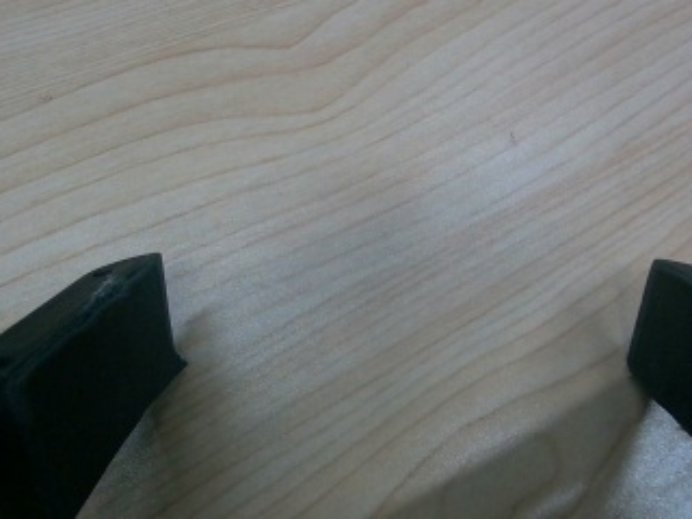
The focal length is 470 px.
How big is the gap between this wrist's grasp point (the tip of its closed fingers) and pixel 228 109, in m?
0.065

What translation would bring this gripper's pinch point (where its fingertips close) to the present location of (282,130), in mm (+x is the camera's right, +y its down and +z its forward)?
(-29, -40, 7)

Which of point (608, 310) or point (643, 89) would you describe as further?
point (643, 89)

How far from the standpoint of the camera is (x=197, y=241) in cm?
10.8

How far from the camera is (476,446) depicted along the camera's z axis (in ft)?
0.291

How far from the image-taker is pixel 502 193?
11.2cm

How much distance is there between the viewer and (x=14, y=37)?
137 millimetres

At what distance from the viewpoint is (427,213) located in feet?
0.360

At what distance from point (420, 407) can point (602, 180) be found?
0.233 ft

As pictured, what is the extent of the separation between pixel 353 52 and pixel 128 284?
9.3cm

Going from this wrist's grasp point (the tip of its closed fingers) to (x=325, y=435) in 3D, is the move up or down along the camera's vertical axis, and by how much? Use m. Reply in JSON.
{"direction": "down", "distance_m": 0.026}

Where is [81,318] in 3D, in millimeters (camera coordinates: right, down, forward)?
(-35, 8, 63)

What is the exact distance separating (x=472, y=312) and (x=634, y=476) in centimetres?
4.2

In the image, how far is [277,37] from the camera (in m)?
0.134

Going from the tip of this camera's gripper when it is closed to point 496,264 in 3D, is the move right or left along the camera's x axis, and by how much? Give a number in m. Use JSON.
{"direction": "right", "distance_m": 0.021}

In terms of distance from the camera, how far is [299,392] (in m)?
0.094

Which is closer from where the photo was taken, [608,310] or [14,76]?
[608,310]

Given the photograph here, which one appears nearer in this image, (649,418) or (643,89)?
(649,418)

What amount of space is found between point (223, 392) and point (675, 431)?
0.292ft

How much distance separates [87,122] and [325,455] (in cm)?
10.2

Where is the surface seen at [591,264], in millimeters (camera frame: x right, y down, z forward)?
(55, 1, 104)

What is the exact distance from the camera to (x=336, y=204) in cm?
11.1

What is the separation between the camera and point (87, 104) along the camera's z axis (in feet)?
0.412

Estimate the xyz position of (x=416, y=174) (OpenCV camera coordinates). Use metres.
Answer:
(0.017, -0.021, 0.114)

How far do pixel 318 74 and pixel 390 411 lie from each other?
0.294ft
